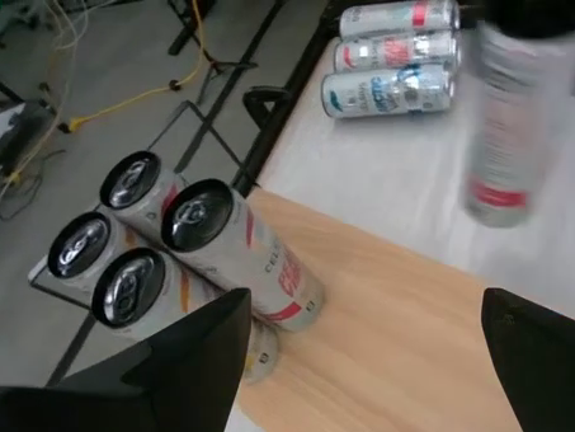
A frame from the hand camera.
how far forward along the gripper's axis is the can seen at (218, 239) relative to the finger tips Around 133 millimeters forward.
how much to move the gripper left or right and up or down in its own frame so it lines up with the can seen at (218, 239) Shift 75 millimeters to the left and 33 millimeters down.
